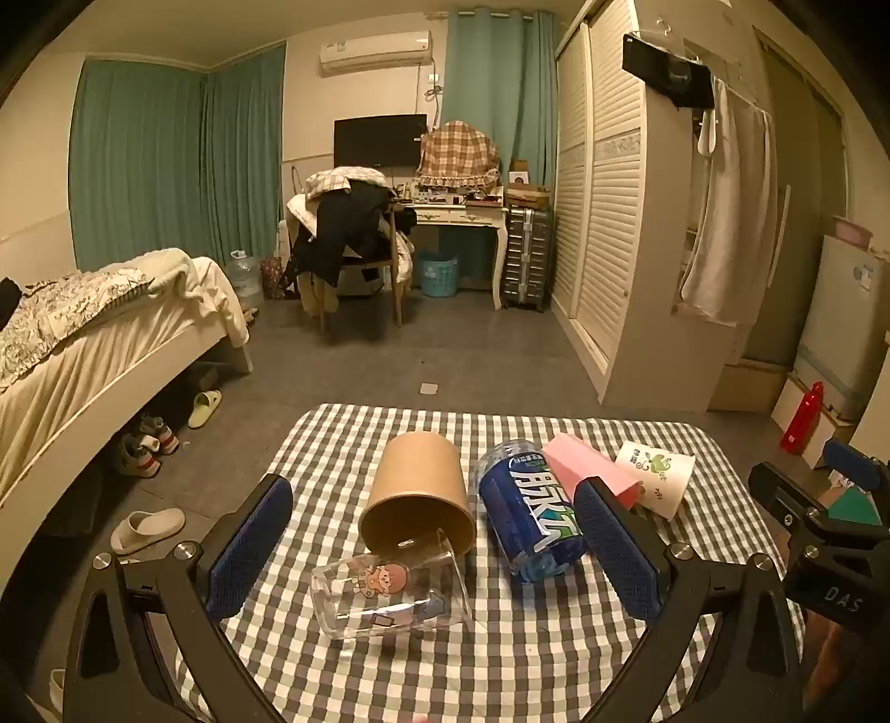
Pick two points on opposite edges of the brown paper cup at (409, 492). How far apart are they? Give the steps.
Physical size ≈ 6.8 cm
Opposite edges: (370, 492), (466, 493)
Apparent size = √((466 - 370)² + (493 - 492)²) = 96 px
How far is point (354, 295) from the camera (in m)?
2.381
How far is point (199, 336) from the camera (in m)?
1.118
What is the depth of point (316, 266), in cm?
158.4
